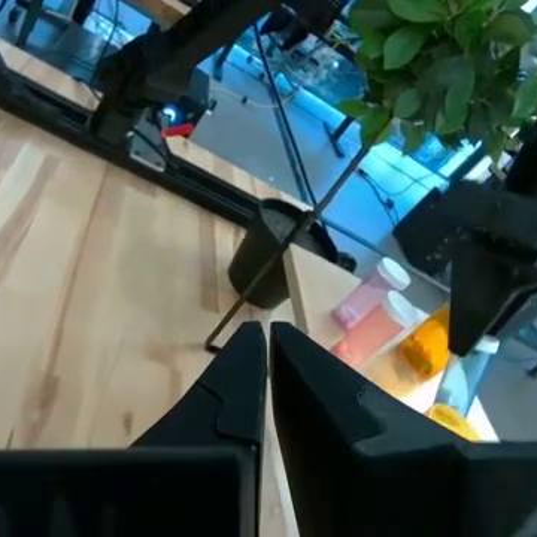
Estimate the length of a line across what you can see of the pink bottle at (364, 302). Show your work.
Actual size ≈ 6.5 cm
Edges: (341, 326), (400, 267)
Size in pixels = √((400 - 341)² + (326 - 267)²) = 83 px
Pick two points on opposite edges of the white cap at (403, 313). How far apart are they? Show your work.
Actual size ≈ 2.6 cm
Edges: (385, 295), (414, 324)
Size in pixels = √((414 - 385)² + (324 - 295)²) = 41 px
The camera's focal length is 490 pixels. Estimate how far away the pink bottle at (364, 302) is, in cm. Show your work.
Depth = focal length · actual size / size in pixels = 490 · 6.5 / 83 = 38.4 cm
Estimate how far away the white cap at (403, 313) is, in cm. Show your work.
Depth = focal length · actual size / size in pixels = 490 · 2.6 / 41 = 31.1 cm
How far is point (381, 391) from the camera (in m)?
0.074
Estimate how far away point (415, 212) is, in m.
3.633
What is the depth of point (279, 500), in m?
0.417
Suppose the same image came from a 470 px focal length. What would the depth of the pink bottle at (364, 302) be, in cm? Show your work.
Depth = focal length · actual size / size in pixels = 470 · 6.5 / 83 = 36.8 cm
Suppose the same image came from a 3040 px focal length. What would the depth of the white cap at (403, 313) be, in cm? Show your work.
Depth = focal length · actual size / size in pixels = 3040 · 2.6 / 41 = 192.8 cm
